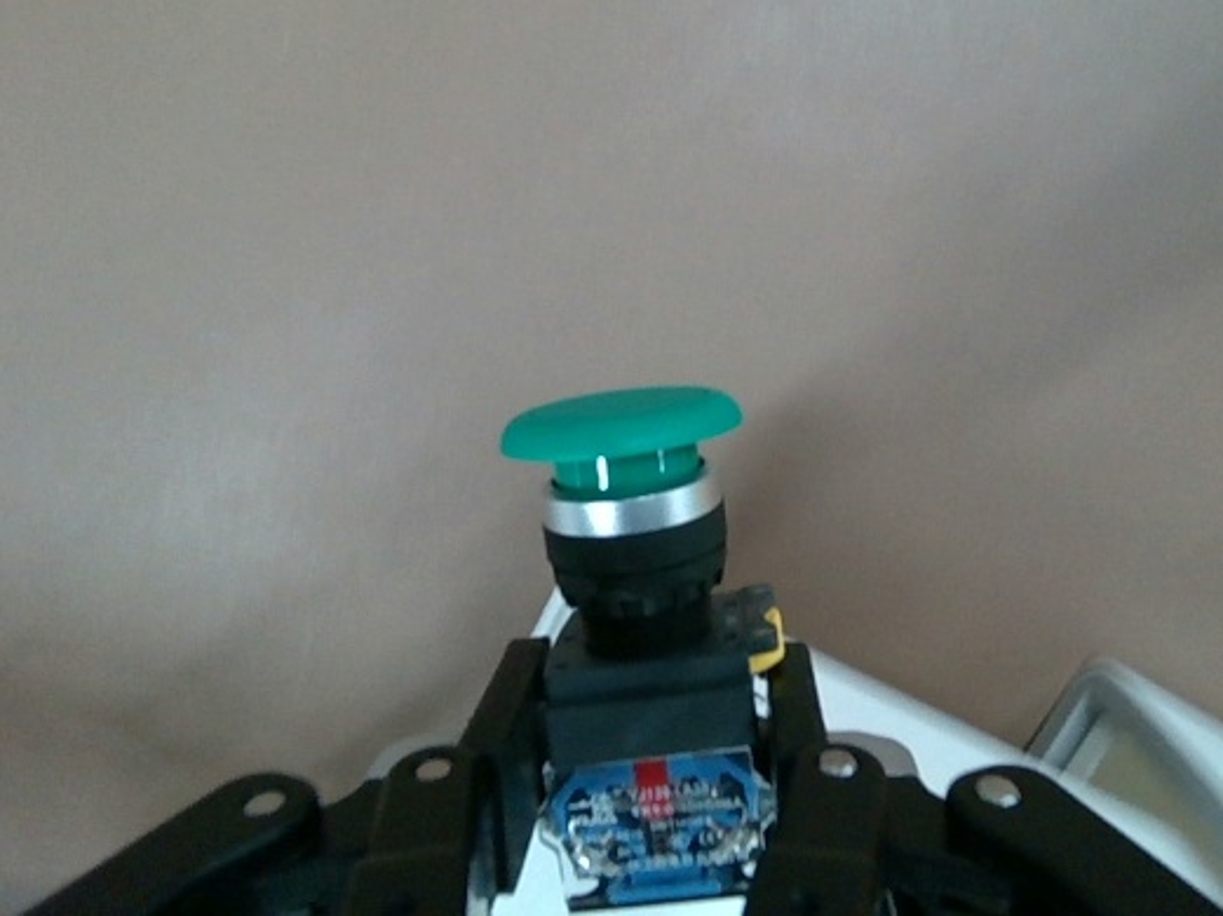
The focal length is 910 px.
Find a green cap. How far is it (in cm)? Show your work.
Pixel: (613, 445)
Opposite edges: (509, 455), (716, 435)
Span in the image = sqrt((716 - 509)**2 + (455 - 435)**2) = 208 px
Real span ~ 3.4 cm
Depth = focal length * real span / span in the image = 910 * 3.4 / 208 = 14.9 cm
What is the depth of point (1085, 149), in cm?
29.8
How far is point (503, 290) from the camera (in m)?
0.310
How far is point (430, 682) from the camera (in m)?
0.332
